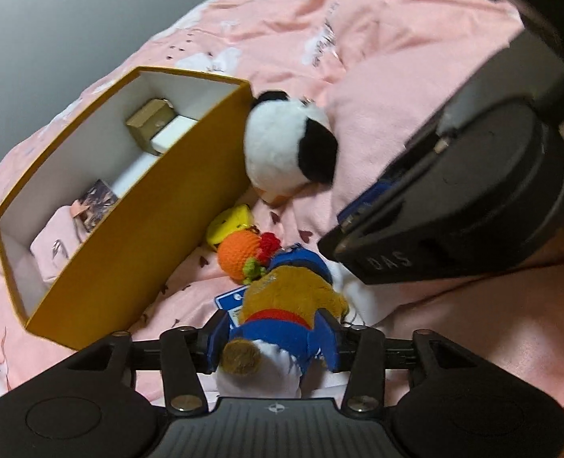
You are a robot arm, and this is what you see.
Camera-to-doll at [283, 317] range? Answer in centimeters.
~15.0 cm
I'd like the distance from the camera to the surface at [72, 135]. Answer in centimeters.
~30.4 cm
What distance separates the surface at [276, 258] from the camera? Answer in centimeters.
~20.9 cm
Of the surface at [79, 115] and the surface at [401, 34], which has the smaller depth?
the surface at [401, 34]
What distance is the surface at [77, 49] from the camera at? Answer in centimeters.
~108.9 cm
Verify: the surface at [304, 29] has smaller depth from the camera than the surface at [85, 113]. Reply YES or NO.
NO
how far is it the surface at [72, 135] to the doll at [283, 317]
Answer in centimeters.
~35.4 cm
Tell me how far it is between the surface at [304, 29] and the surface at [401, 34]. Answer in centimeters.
~36.4 cm
